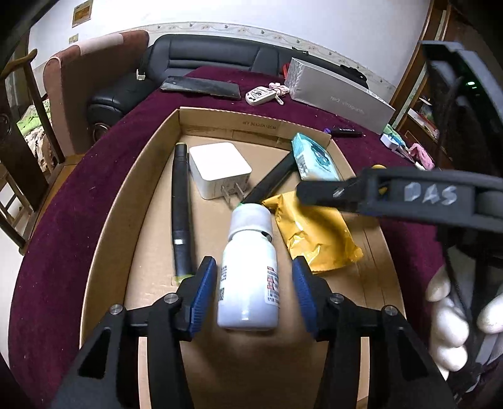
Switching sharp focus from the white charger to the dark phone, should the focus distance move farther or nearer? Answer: farther
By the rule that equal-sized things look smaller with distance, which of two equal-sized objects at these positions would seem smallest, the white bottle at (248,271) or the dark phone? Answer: the dark phone
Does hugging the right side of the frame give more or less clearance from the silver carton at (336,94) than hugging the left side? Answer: less
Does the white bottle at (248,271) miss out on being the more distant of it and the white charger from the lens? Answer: yes
